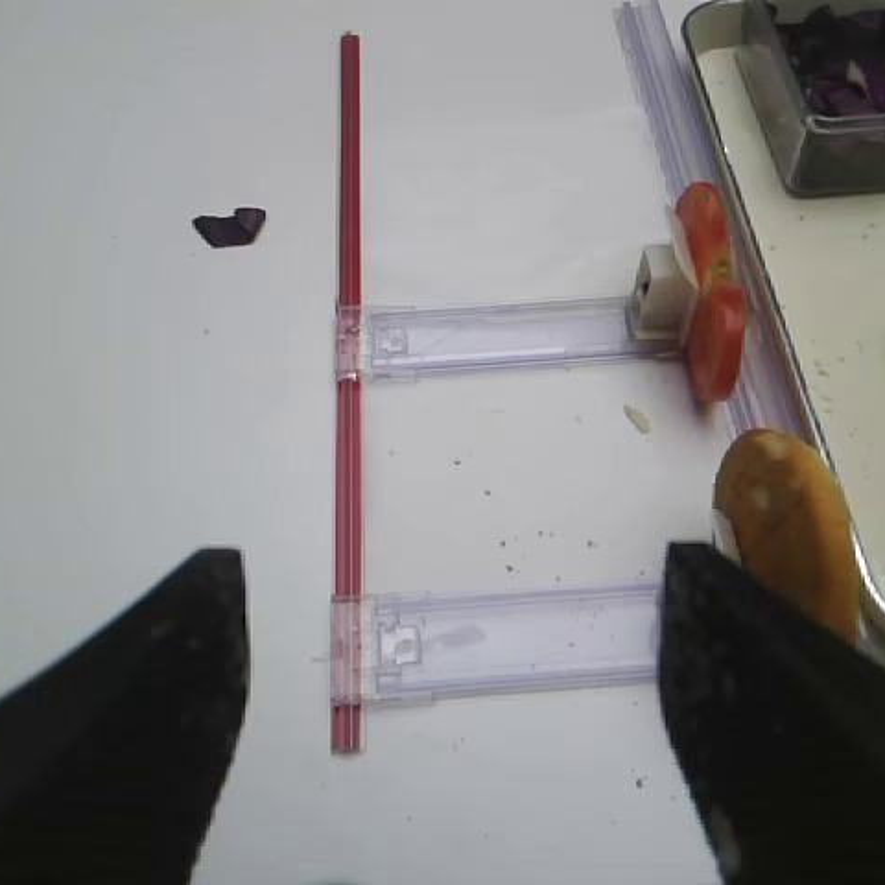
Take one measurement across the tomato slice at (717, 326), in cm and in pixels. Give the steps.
True size ≈ 4.7 cm
Endpoints: (707, 402), (723, 283)
Apparent size = √((723 − 707)² + (402 − 283)²) = 120 px
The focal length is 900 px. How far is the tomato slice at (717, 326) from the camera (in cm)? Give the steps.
Depth = focal length × true size ÷ apparent size = 900 × 4.7 ÷ 120 = 35.2 cm
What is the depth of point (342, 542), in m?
0.36
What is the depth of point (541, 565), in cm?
34.7
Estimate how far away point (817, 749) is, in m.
0.07
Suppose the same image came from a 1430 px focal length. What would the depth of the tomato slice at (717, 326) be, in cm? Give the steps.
Depth = focal length × true size ÷ apparent size = 1430 × 4.7 ÷ 120 = 56.0 cm
